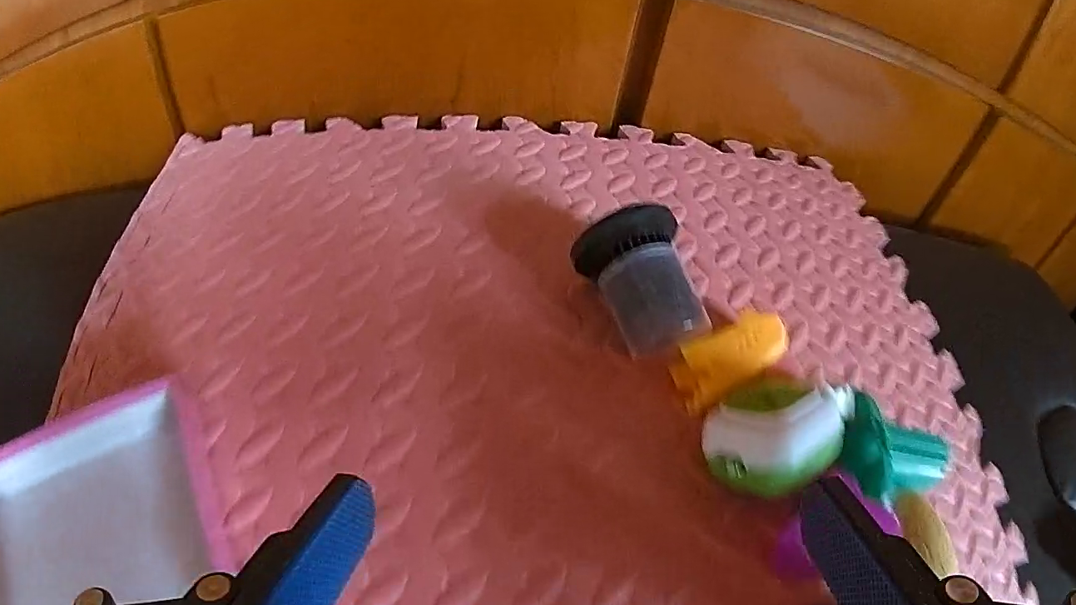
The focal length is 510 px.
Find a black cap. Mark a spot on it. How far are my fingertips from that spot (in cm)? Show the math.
Where the fingertips would meet: at (585, 461), depth ~ 13.1 cm
Black cap: at (629, 229), depth ~ 23.8 cm
Forward = object depth - fingertip depth = 23.8 - 13.1 = 10.7 cm
Right of the fingertips ~ 2.1 cm
Down from the fingertips ~ -8.1 cm
Distance = sqrt(forward**2 + right**2 + down**2) = sqrt(10.7**2 + 2.1**2 + (-8.1)**2) = 13.6 cm
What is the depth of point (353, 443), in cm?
20.1
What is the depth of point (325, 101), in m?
0.324
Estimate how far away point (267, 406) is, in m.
0.200
